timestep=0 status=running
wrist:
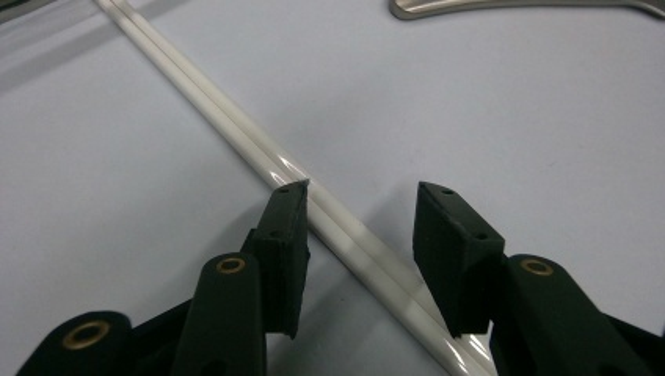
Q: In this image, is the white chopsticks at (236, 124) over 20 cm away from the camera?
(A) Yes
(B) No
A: (B)
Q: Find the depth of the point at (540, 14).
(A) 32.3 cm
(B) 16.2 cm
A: (B)
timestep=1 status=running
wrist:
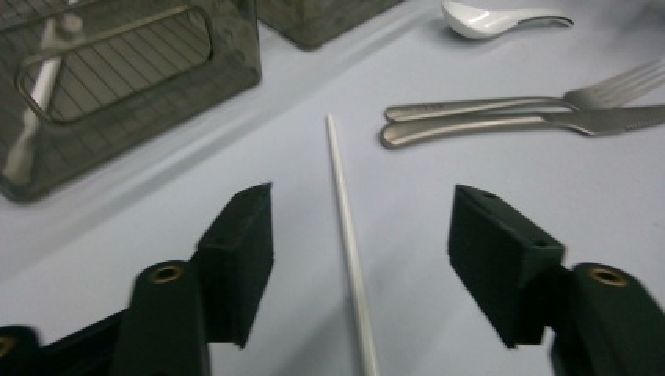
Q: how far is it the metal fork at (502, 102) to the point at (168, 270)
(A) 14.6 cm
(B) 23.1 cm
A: (B)
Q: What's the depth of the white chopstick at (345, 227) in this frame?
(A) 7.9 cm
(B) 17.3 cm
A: (B)
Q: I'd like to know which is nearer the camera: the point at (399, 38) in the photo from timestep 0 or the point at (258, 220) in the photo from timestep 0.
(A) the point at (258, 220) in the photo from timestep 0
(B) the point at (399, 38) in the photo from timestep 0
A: (A)
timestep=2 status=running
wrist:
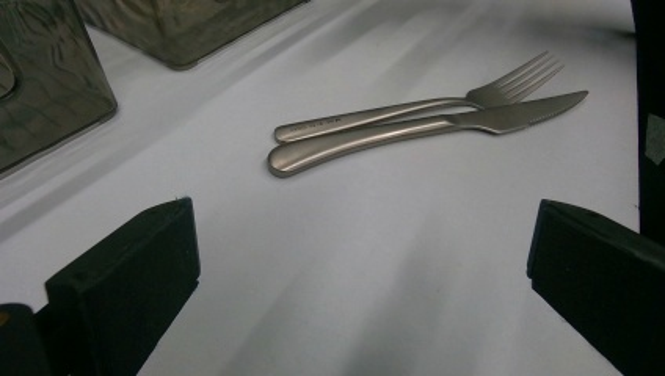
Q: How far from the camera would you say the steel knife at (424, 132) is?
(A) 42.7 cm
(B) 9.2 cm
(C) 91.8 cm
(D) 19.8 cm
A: (D)
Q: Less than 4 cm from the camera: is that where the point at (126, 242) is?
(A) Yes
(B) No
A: (B)
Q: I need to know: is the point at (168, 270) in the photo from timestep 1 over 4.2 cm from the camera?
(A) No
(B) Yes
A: (B)
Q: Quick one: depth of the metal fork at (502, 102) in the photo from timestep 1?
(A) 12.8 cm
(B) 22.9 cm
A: (B)
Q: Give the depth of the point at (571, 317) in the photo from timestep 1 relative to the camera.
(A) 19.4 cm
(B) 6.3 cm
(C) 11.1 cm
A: (B)
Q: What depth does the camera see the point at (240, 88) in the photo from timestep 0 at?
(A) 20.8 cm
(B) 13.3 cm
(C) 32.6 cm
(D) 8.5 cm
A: (B)
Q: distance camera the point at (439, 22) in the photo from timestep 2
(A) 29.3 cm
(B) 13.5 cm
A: (A)
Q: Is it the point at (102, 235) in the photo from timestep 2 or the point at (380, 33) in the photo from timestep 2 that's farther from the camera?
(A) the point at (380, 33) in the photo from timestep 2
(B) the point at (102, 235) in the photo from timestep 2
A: (A)
